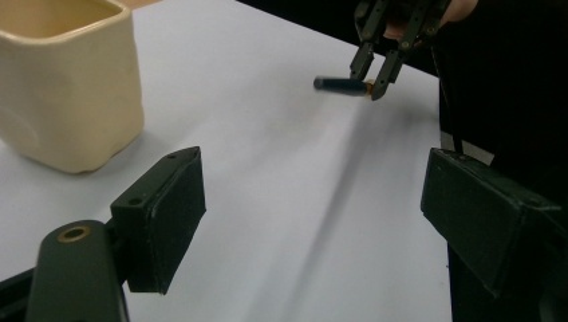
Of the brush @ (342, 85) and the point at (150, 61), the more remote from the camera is the point at (150, 61).
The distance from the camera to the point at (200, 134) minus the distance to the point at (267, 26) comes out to -22.2 cm.
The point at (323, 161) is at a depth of 30.6 cm.
